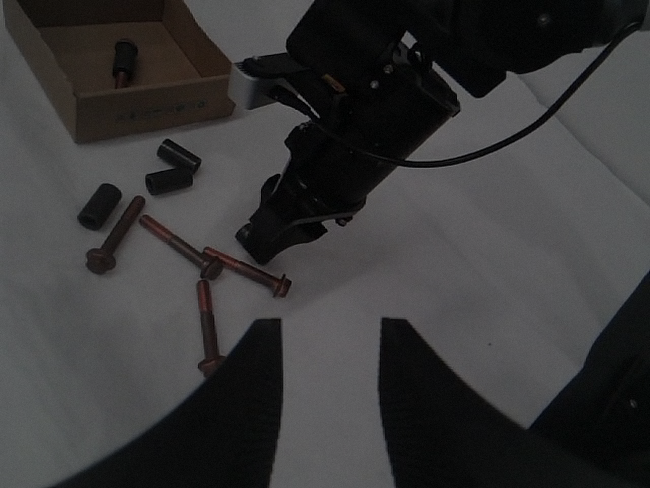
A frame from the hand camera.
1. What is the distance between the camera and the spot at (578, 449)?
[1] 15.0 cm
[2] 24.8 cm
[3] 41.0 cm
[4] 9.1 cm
3
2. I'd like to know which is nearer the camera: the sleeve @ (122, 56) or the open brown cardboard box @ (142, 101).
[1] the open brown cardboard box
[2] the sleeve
1
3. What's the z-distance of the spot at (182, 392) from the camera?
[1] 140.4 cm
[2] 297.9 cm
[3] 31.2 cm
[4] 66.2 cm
3
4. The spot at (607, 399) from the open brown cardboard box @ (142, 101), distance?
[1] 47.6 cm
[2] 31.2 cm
1
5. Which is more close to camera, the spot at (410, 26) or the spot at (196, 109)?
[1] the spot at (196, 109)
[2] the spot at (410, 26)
2
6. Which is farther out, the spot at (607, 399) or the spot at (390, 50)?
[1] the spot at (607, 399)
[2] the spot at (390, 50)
1
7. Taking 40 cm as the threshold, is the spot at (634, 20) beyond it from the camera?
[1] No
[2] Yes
1
